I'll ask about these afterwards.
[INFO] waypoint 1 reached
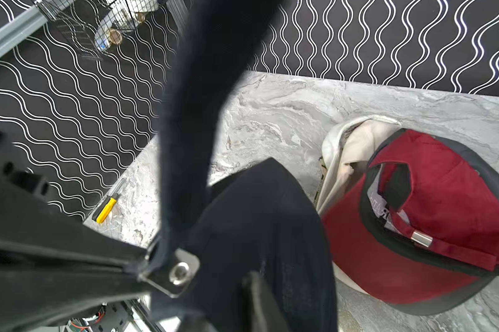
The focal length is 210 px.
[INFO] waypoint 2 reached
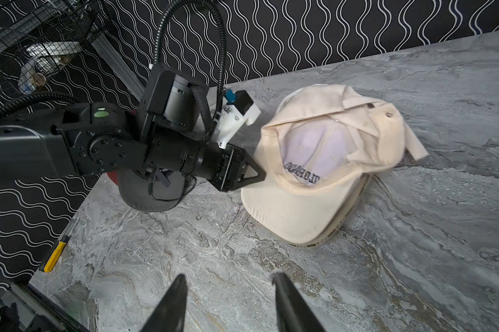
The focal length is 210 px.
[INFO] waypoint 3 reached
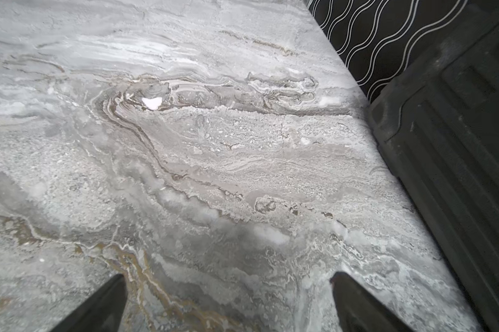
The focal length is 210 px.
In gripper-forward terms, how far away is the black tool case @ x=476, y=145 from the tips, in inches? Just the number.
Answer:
3
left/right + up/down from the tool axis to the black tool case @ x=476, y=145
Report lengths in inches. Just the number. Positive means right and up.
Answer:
[7, 1]
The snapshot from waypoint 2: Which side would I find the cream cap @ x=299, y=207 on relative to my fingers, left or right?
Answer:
right
